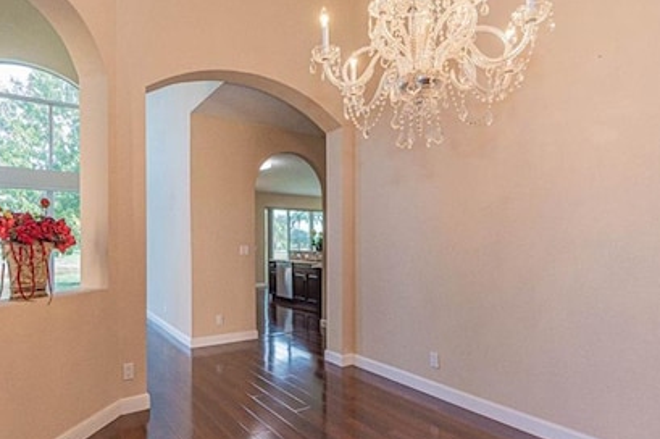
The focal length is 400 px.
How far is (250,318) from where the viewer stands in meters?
5.14

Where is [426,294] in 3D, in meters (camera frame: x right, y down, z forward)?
(0.77, 0.64, 3.48)

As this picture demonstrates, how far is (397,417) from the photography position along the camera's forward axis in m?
2.96

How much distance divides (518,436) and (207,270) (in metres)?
3.51

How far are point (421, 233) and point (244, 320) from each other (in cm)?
270

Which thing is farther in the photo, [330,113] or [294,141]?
[294,141]

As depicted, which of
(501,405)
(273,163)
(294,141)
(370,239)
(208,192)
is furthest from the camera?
(273,163)

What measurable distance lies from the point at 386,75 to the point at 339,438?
7.53ft

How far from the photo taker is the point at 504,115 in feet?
10.0

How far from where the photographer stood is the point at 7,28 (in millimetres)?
4713

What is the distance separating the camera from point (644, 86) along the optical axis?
2.44 metres

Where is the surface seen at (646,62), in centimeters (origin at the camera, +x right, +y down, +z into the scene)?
(163, -82, 245)

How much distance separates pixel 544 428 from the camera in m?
2.73

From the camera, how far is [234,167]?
511 cm

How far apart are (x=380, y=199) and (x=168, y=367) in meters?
2.70

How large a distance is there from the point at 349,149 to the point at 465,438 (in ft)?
8.93

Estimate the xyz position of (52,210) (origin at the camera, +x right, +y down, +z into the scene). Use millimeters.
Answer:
(-4457, -140, 5845)

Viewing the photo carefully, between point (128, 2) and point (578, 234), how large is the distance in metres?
3.39

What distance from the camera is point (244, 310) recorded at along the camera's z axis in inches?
200

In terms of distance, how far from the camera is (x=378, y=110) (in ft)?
13.1

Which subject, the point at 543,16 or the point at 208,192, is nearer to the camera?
the point at 543,16

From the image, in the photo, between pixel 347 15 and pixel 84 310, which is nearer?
pixel 84 310

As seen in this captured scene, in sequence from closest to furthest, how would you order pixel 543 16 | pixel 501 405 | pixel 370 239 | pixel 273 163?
pixel 543 16, pixel 501 405, pixel 370 239, pixel 273 163
